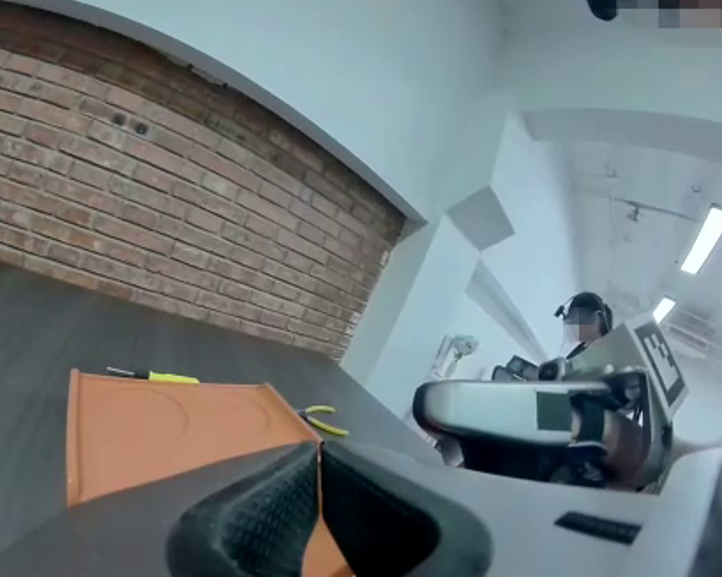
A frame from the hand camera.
**Question:** Is the point at 165,115 further away from the camera than the box near 163,431? Reply YES or NO.
**Answer:** YES

**Question:** What's the length of the vector from the point at 375,80 to the box near 163,431?
**Answer:** 43.0 inches or so.

**Question:** Which lies at the greater depth: the point at 330,288 or the point at 129,387?
**Answer:** Probably the point at 330,288.

**Question:** In terms of depth, which comes first from the camera: the point at 165,129 or the point at 383,170?
**Answer:** The point at 165,129, it seems.

